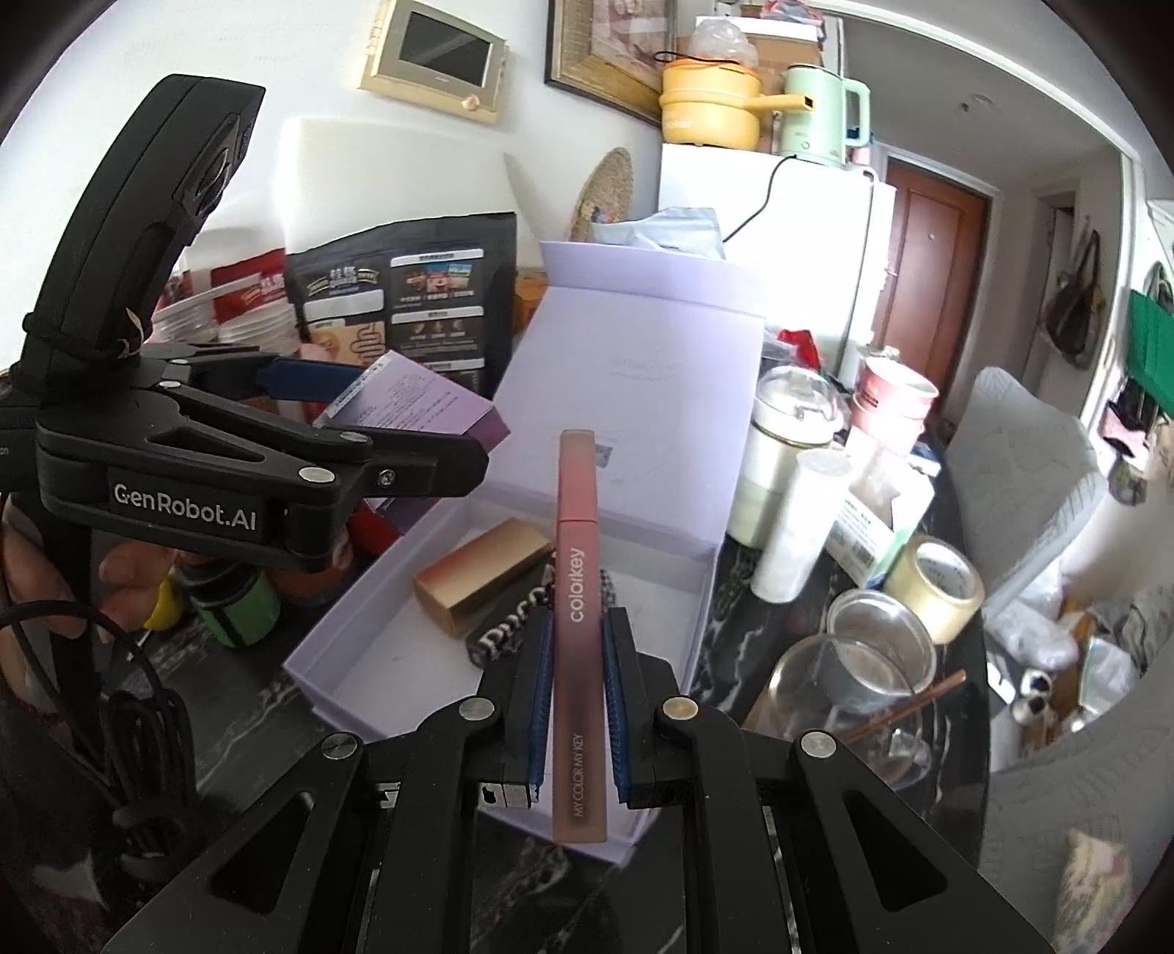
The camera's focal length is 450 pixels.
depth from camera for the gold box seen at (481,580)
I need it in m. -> About 0.31 m.
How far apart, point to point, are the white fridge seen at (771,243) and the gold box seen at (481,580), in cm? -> About 86 cm.
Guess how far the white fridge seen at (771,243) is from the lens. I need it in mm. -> Its depth is about 749 mm.
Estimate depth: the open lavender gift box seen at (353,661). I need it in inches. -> The camera is 11 in from the open lavender gift box seen at (353,661).
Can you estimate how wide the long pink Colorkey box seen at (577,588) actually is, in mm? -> Around 12 mm, I'd say.
